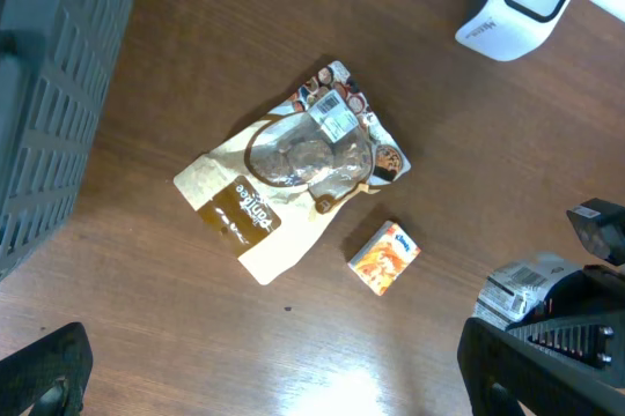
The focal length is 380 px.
[request] I need to line up with the snack packet located at 267,188. How far sideways?
[reply] left 12 mm
[request] How far past the fingertips, in the pointing direction, is the snack packet located at 267,188?
a. 305 mm
b. 1060 mm
c. 569 mm
[reply] a
